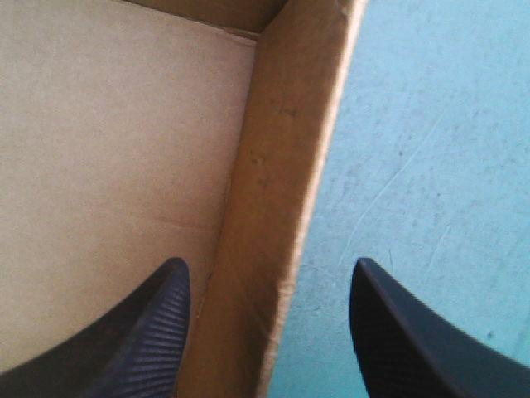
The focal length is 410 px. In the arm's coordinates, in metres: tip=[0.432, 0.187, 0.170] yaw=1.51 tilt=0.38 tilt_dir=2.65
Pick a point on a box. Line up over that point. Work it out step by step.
Box: at (164, 134)
Spot straight below the gripper: (268, 287)
Gap right in the picture ≈ -0.036 m
Gap up in the picture ≈ 0.051 m
Picture right, in the arm's axes = (cos(yaw), sin(yaw)) = (cos(1.51), sin(1.51)) = (0.061, 0.998)
Picture up, in the arm's axes = (-sin(yaw), cos(yaw)) = (-0.998, 0.061)
Move = gap right × picture right + gap up × picture up = -0.036 × (0.061, 0.998) + 0.051 × (-0.998, 0.061) = (-0.053, -0.033) m
Goal = tip + move = (0.432, 0.187) + (-0.053, -0.033) = (0.379, 0.154) m
Distance to move = √((-0.053)² + (-0.033)²) = 0.062 m
Lined up already (within 0.02 m)? 0.062 ≥ 0.02, so no
